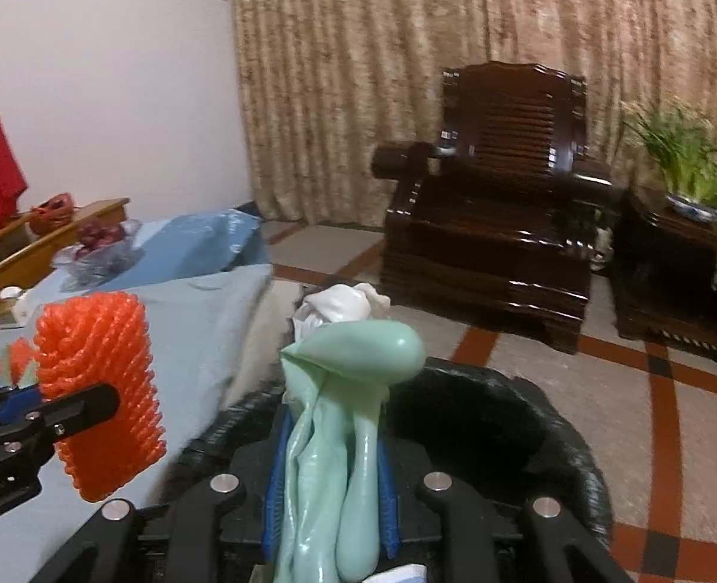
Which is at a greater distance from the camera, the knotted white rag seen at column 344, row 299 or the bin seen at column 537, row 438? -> That's the bin.
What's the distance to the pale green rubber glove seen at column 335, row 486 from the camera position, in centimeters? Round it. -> About 9 cm.
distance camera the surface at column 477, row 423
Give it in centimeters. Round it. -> Somewhere near 30 cm.
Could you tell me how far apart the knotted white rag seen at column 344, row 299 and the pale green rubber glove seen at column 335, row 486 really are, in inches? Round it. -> Just about 3 in.
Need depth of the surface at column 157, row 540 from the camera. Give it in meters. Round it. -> 0.05 m.
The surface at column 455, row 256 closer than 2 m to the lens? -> yes
